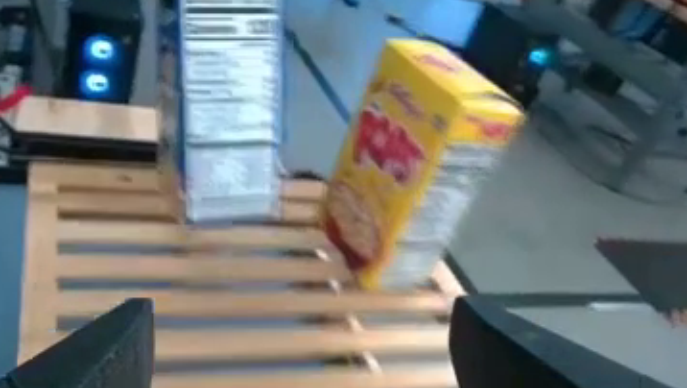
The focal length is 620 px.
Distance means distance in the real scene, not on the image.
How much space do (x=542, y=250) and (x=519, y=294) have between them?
365 millimetres

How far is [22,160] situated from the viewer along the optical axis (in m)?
0.60

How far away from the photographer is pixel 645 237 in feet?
9.35

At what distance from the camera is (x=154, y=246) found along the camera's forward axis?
1.114 feet

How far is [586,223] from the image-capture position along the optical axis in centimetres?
279.5

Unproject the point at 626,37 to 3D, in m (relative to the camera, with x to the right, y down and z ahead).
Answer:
(1.479, -0.822, 3.576)

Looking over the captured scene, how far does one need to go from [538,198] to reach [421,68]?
2649 millimetres

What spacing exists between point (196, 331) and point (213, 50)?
0.14m

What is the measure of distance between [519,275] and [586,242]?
0.51 metres

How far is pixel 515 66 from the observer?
11.085 feet

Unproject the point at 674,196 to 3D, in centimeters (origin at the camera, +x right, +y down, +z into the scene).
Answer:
(161.2, 2.1, 331.7)

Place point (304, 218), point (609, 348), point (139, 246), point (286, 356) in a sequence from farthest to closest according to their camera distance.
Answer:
1. point (609, 348)
2. point (304, 218)
3. point (139, 246)
4. point (286, 356)

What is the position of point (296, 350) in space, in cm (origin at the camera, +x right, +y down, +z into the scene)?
(-2.4, 7.7, 30.6)

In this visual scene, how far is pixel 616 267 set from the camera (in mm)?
2551

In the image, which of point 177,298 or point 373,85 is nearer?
point 177,298

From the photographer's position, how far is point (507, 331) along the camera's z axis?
92 mm

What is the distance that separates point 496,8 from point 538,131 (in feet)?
2.25

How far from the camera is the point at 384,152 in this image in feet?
1.14

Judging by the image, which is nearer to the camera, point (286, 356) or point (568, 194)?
point (286, 356)

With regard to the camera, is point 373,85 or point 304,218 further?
point 304,218

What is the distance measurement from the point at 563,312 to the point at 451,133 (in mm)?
2048

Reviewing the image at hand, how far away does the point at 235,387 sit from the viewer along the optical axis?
0.907 ft

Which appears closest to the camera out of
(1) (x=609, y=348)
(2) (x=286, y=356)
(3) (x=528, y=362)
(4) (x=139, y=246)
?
(3) (x=528, y=362)
